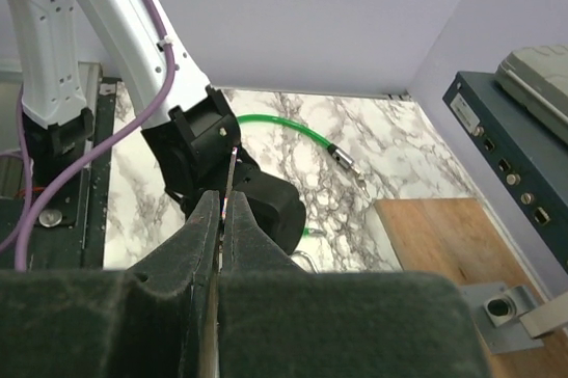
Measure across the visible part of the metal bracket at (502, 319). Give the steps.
True size ≈ 10.7 cm
Opposite edges: (497, 283), (507, 352)
Apparent size = √((507 - 497)² + (352 - 283)²) = 70 px
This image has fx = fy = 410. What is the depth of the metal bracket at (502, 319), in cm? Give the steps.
Distance from the camera = focal length · true size / apparent size = 410 · 10.7 / 70 = 62.7 cm
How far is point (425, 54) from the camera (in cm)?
97.5
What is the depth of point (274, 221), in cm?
35.6
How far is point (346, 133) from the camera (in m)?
0.856
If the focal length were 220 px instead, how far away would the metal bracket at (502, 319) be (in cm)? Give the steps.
Distance from the camera = focal length · true size / apparent size = 220 · 10.7 / 70 = 33.6 cm
